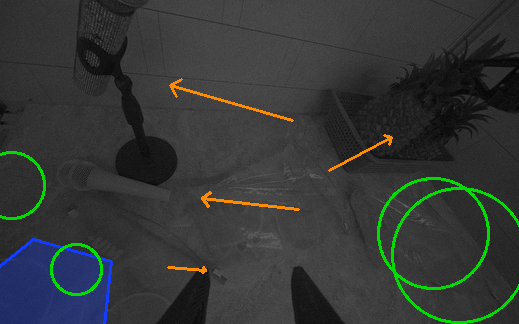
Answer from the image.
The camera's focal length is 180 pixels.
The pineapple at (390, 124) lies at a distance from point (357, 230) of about 27 centimetres.
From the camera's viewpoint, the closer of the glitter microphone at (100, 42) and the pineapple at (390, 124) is the glitter microphone.
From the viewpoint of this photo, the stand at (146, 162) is 36 centimetres away.
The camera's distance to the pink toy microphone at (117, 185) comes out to 31 centimetres.
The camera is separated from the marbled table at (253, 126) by 51 centimetres.
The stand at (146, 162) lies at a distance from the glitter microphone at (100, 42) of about 21 centimetres.
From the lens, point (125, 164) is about 35 centimetres away.
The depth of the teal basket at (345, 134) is 50 centimetres.
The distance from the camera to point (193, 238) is 33 centimetres.
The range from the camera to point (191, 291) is 7 centimetres.
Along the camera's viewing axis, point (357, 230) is 43 centimetres out.
